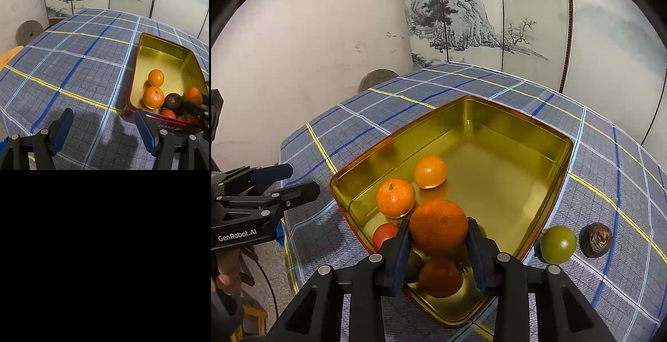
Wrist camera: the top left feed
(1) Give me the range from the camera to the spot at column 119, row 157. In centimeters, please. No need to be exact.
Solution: ~13 centimeters
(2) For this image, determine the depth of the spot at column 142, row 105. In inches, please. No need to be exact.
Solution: ~7 inches
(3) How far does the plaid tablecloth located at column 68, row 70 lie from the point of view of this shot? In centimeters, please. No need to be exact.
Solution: ~24 centimeters
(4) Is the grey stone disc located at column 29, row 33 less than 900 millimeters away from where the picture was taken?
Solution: nope
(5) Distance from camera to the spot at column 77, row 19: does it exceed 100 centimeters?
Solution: nope
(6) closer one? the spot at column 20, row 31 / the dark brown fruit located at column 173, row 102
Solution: the dark brown fruit located at column 173, row 102
